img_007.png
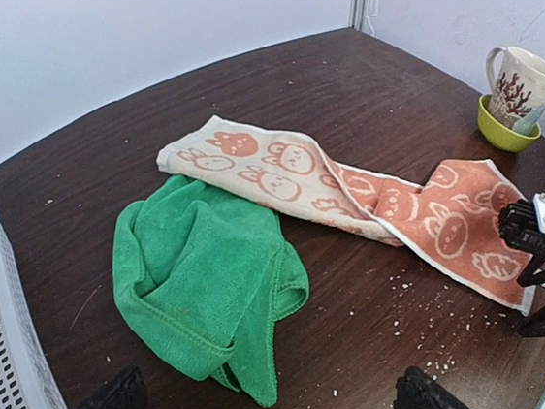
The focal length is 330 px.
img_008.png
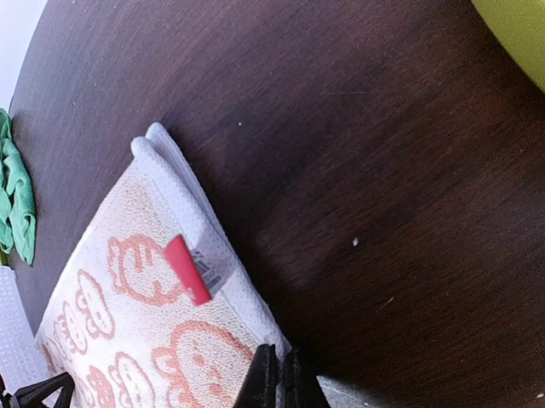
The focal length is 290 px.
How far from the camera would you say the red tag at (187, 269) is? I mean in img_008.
approximately 10.6 cm
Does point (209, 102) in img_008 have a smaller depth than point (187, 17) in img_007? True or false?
true
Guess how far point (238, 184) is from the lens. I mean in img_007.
approximately 32.3 cm
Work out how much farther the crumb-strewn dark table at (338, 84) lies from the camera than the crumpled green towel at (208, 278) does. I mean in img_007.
approximately 29.6 cm
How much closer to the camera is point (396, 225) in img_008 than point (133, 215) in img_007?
22.7 cm
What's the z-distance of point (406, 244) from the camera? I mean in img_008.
approximately 7.3 cm
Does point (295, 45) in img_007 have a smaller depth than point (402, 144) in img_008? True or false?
false
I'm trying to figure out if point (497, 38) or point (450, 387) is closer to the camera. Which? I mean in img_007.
point (450, 387)
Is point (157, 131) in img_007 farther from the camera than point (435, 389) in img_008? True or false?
true
